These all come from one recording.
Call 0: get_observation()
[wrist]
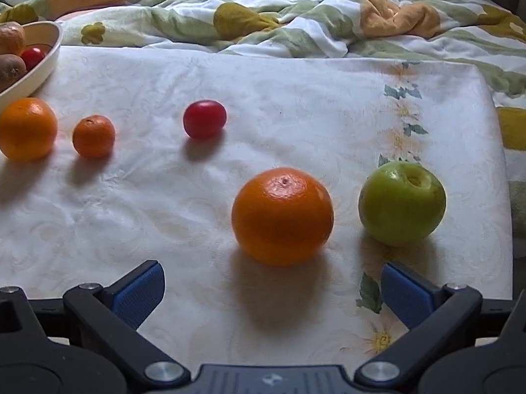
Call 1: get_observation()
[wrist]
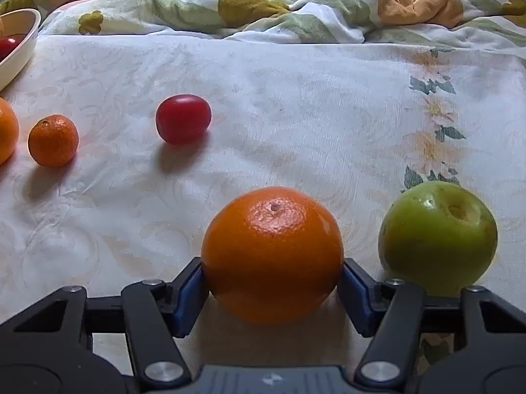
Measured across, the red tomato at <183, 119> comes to 3.4cm.
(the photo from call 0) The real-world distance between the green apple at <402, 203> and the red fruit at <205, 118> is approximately 15.3cm.
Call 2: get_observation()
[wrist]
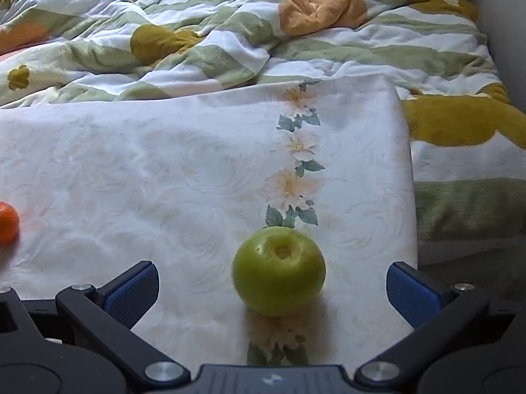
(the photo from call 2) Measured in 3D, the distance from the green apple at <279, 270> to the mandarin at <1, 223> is 22.1cm.
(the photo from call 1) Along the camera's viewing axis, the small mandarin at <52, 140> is 19.9cm out.
